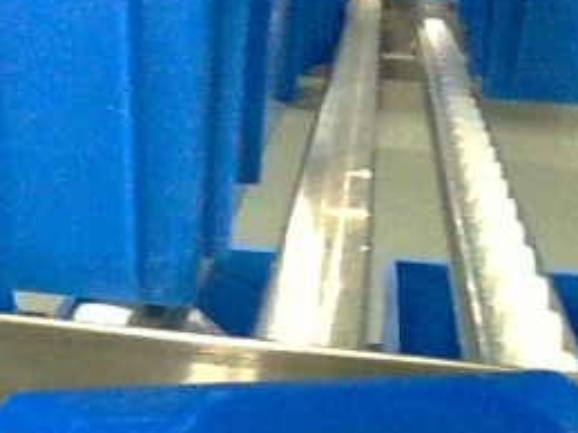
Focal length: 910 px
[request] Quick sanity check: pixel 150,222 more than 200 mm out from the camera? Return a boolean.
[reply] True
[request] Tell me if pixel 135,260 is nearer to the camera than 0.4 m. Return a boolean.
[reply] True
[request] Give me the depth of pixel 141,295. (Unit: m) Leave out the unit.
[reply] 0.338
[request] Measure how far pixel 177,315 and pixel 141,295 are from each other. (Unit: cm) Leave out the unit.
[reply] 1.6
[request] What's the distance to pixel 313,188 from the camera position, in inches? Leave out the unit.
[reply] 19.0
